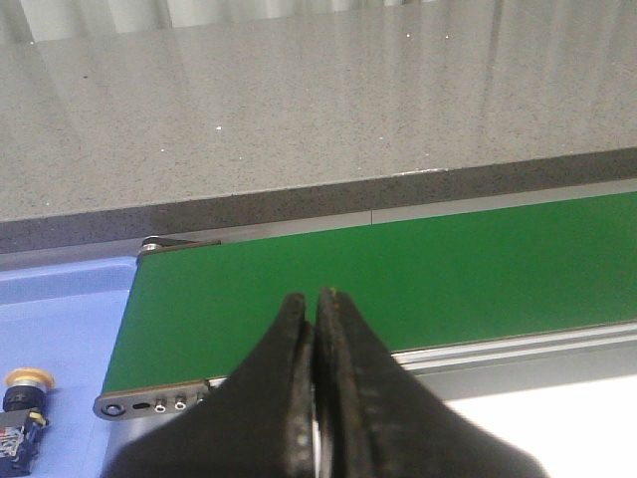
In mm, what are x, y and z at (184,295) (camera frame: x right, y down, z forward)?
(-114, 66, 415)

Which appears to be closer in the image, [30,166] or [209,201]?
[209,201]

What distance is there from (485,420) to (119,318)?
35.0 centimetres

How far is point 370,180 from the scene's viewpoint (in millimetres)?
492

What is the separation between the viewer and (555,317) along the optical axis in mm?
366

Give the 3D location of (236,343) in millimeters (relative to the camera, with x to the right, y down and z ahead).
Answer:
(-63, 95, 370)

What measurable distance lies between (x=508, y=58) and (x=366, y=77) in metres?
0.210

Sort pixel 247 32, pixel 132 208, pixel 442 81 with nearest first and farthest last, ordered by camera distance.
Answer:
pixel 132 208, pixel 442 81, pixel 247 32

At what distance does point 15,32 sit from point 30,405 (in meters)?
0.862

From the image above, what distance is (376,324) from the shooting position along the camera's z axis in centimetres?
37.4

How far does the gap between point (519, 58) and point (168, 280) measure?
1.917 feet

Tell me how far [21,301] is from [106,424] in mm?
227

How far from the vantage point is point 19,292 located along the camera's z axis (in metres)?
0.516

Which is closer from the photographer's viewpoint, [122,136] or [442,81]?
[122,136]

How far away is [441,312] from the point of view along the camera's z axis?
37.7 centimetres

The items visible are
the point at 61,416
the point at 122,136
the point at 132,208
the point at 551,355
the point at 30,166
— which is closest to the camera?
the point at 551,355

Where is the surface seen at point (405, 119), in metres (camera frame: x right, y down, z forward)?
(0.104, -0.118, 0.587)

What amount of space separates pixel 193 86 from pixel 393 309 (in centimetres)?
50.6

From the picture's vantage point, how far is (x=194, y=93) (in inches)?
28.06

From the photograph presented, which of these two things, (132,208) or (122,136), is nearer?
(132,208)

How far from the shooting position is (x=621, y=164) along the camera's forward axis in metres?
0.507

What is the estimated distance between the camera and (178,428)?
0.064 meters

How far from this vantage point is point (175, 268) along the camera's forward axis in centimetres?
44.2
